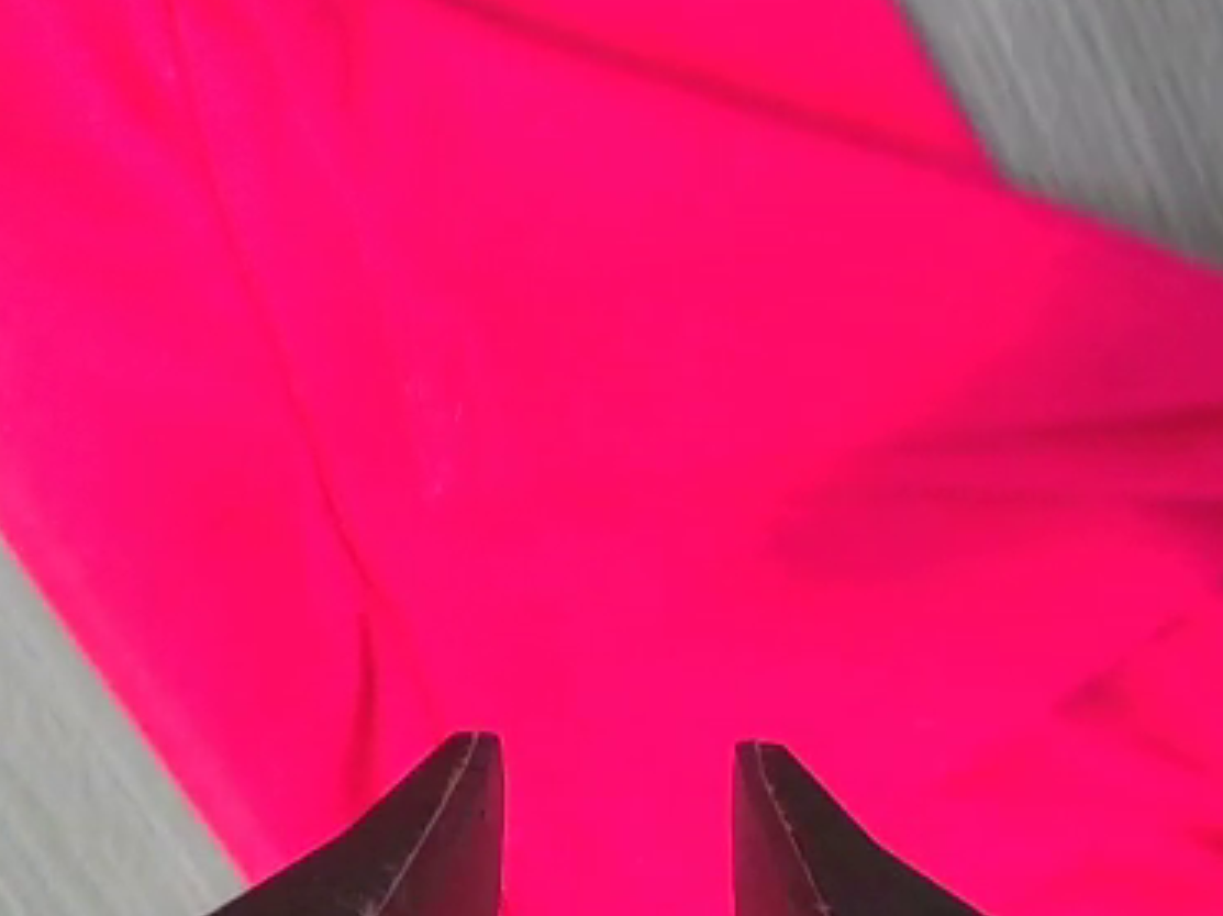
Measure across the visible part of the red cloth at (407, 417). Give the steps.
True size ≈ 19.3 cm
Edges: (83, 642), (924, 62)
Size in pixels = √((924 - 83)² + (642 - 62)²) = 1022 px
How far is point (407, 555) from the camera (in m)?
0.244
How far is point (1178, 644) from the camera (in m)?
0.219
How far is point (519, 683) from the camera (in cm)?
24.4
